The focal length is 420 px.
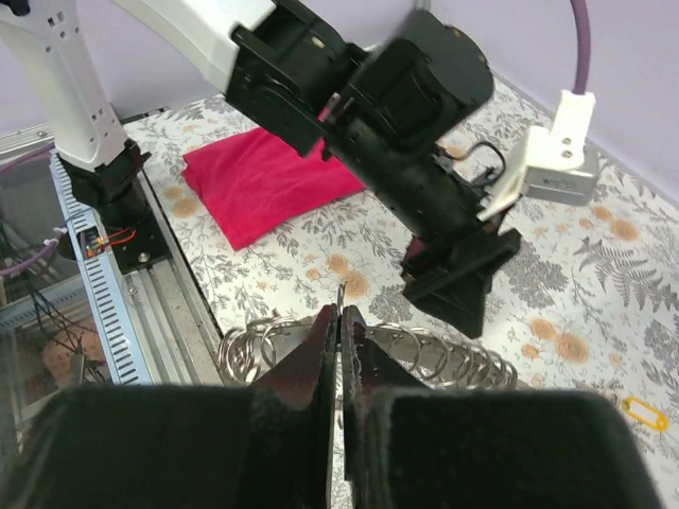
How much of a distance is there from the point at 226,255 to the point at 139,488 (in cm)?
58.2

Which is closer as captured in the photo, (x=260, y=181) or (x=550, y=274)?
(x=550, y=274)

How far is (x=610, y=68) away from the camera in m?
0.686

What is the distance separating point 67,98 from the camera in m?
0.416

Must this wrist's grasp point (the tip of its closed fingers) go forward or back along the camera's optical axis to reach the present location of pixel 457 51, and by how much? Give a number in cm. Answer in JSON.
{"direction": "forward", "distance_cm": 8.8}

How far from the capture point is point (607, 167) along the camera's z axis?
712 millimetres

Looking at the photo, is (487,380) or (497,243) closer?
(497,243)

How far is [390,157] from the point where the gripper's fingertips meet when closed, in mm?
169

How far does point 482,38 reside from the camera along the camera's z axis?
0.890 meters

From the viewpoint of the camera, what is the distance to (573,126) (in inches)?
10.24

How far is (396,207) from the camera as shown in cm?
31.2

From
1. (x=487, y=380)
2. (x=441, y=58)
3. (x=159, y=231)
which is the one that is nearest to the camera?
(x=441, y=58)

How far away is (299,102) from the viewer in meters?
0.273

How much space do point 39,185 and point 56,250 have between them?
0.573 feet

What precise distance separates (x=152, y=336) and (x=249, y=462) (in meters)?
0.547

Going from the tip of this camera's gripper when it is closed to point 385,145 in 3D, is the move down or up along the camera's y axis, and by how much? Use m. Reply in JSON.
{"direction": "up", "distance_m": 0.097}

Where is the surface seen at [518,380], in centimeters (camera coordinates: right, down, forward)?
(21.0, 14.5, 49.5)

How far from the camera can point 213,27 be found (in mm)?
257

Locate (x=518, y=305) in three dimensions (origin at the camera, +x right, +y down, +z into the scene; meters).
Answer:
(0.234, 0.062, 0.553)

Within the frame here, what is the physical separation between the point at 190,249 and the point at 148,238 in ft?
0.211

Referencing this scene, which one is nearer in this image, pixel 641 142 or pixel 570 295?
pixel 570 295

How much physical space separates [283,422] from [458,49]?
251 millimetres

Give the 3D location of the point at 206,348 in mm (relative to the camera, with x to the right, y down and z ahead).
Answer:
(-169, 110, 511)

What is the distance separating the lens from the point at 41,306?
790 millimetres

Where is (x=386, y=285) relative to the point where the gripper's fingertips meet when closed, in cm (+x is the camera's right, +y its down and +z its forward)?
(6.0, 1.7, 41.7)

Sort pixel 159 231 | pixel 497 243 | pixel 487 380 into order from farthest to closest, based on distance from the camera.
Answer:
1. pixel 159 231
2. pixel 487 380
3. pixel 497 243

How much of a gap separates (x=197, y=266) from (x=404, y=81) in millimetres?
429
